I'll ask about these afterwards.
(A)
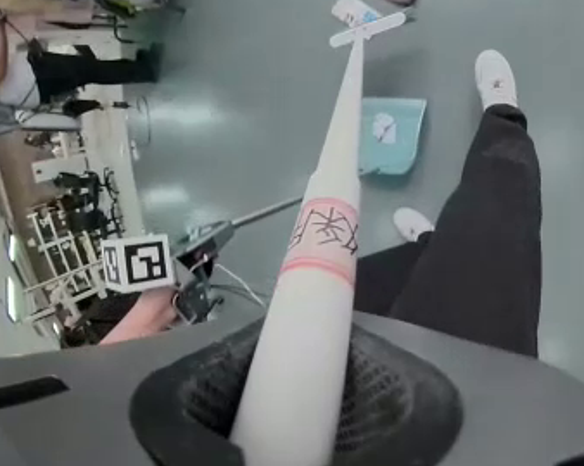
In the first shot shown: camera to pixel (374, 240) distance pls 109.0 cm
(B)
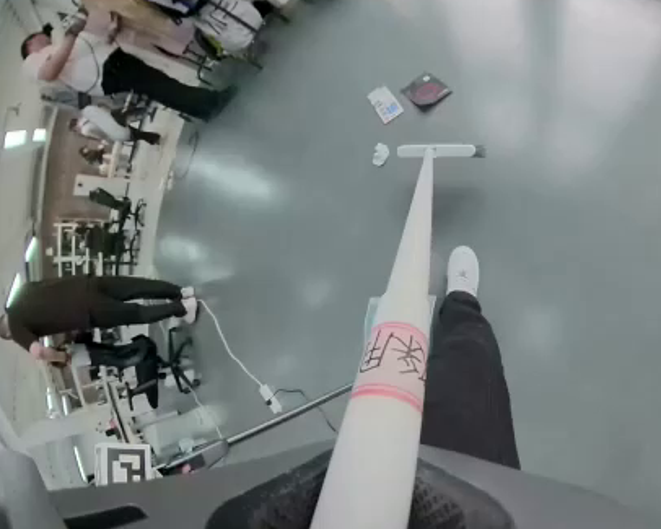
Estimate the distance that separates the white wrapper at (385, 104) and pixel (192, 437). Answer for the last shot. 355.0 cm
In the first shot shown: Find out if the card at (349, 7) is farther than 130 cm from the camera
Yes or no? No
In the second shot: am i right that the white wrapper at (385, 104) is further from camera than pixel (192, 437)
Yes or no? No
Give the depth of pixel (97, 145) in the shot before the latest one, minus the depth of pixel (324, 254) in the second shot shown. 344.3 cm
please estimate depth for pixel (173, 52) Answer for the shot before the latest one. 149.1 cm
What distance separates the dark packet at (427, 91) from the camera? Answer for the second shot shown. 90.8 cm
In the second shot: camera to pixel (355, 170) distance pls 109.8 cm
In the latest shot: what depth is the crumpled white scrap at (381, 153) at 102.0 cm
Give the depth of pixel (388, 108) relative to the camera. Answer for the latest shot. 101.8 cm
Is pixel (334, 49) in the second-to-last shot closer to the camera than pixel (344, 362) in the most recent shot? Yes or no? Yes
